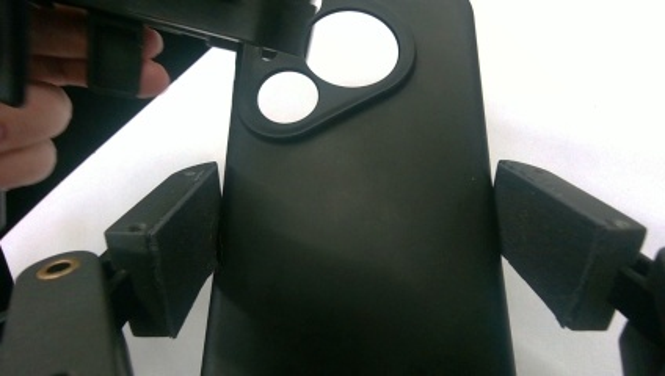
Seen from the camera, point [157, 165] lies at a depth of 32.2 cm.
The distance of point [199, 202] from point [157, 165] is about 27.2 cm.
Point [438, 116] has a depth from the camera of 10.3 cm.
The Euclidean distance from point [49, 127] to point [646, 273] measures 18.1 cm.
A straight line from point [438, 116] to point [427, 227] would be 3.4 cm long.
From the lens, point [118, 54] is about 12.9 cm away.
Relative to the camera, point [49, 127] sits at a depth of 12.7 cm.
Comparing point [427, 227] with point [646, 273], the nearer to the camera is point [646, 273].
